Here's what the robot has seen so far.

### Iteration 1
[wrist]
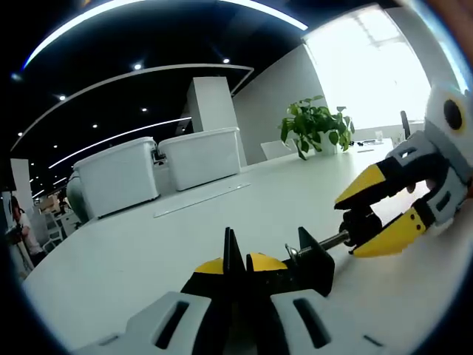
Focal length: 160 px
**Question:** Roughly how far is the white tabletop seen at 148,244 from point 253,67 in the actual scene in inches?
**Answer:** 147.2

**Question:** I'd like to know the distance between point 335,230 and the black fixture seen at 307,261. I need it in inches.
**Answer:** 3.5

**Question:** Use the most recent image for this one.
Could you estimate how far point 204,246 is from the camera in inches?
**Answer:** 7.4

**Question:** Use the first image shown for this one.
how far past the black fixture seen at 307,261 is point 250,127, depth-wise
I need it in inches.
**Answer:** 146.3


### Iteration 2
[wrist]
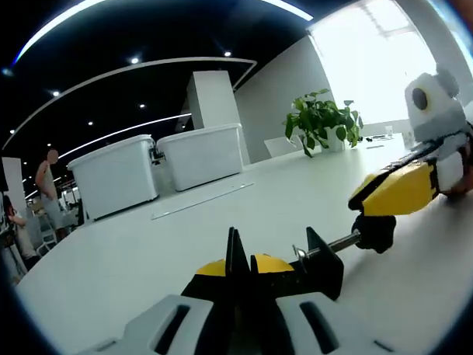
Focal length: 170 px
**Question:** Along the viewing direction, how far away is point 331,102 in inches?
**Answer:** 25.9

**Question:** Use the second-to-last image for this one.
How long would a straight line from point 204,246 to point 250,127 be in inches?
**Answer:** 153.6

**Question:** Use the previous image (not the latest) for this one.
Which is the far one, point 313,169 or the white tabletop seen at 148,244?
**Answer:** point 313,169


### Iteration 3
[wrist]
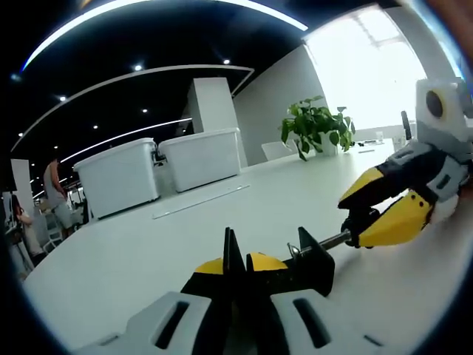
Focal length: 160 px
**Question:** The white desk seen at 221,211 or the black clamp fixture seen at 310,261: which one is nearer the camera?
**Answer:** black clamp fixture

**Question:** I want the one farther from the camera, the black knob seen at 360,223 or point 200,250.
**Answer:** point 200,250


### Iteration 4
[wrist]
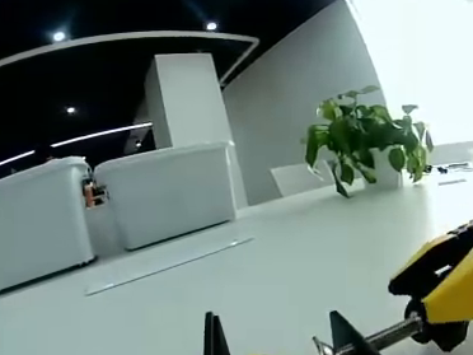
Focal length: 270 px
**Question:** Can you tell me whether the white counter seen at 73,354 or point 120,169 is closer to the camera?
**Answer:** white counter seen at 73,354

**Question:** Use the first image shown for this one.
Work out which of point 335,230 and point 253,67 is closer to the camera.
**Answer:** point 335,230

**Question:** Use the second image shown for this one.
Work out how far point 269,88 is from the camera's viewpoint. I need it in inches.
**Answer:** 118.6

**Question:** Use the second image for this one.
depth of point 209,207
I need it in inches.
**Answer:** 14.5

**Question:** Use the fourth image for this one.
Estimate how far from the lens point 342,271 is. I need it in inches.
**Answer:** 9.1

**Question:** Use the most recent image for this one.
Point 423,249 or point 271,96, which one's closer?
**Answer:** point 423,249

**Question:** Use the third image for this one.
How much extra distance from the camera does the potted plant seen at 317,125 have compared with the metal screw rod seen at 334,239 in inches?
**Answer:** 21.7

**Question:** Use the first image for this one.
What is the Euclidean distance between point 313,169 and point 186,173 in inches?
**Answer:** 21.1

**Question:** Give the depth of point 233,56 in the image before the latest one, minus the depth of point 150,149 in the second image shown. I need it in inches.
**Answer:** 69.1

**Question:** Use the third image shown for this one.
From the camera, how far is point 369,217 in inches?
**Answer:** 3.2

